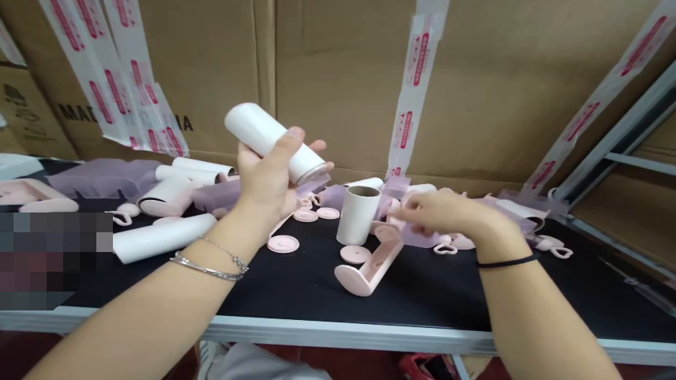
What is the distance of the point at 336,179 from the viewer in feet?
1.796

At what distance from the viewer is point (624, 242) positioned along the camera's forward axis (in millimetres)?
455

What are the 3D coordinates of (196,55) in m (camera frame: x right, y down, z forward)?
(-0.218, -0.265, 0.437)

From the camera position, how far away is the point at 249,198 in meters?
0.218

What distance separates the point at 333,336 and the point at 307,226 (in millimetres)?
200

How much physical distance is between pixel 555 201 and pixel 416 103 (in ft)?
1.334

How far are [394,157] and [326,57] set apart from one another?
239 mm

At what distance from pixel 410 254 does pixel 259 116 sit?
275 mm

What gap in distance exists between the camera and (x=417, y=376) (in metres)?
0.675

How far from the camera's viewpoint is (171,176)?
1.390 feet

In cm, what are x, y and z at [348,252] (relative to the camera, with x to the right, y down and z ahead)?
(1.3, 10.4, 30.0)

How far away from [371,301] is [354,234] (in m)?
0.111

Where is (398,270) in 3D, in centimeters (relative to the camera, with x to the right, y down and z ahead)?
(7.4, 13.1, 29.0)

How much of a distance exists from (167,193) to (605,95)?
2.377ft

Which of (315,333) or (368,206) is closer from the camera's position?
(315,333)

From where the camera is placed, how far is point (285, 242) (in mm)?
308

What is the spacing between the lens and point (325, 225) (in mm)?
373

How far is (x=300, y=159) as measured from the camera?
24.7 centimetres

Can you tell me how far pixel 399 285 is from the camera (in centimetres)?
26.5

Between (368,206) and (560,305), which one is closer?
(560,305)
